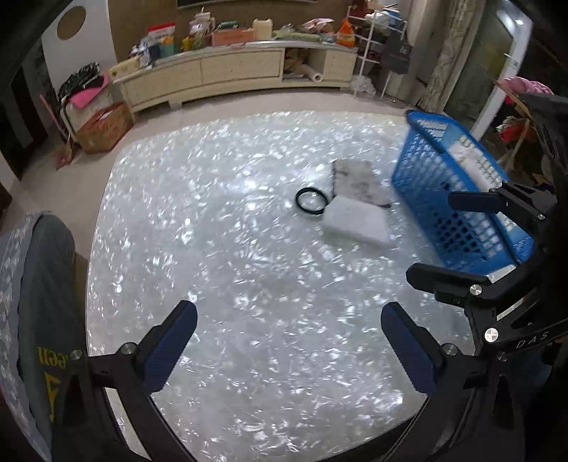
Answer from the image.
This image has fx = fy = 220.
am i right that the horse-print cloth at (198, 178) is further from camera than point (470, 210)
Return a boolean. I don't see any horse-print cloth in this image.
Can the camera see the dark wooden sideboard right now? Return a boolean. false
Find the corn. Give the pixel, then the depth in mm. I can't see the corn here.
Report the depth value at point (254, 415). 167 mm.
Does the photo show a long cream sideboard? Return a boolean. true
